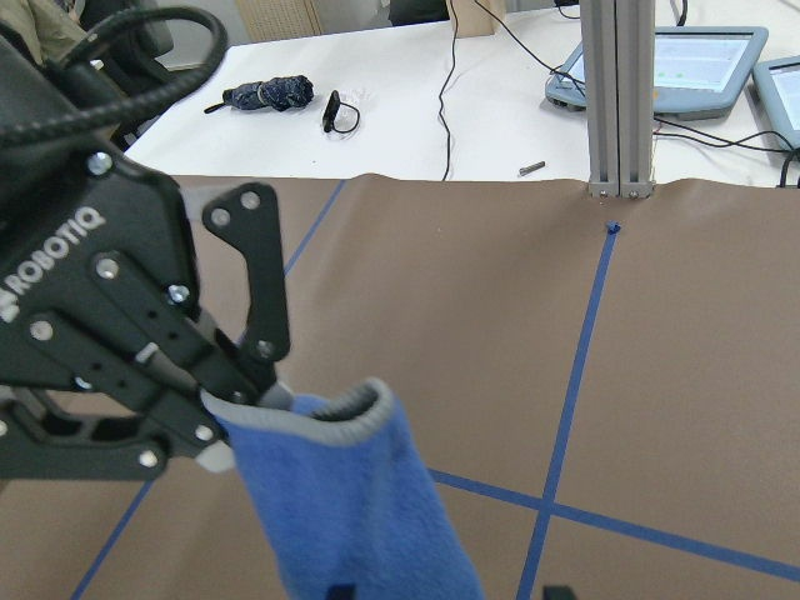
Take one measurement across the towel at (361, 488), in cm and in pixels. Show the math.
Real span ≈ 5.1 cm
Opposite edges: (265, 530), (421, 462)
Apparent span = √((421 − 265)² + (530 − 462)²) = 170 px
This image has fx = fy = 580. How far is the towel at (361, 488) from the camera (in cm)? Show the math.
Depth = focal length × real span ÷ apparent span = 580 × 5.1 ÷ 170 = 17.4 cm
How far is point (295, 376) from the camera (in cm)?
65.0
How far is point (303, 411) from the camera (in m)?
0.172
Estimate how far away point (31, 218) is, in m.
0.152
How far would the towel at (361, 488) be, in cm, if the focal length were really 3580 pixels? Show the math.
Depth = focal length × real span ÷ apparent span = 3580 × 5.1 ÷ 170 = 107.4 cm
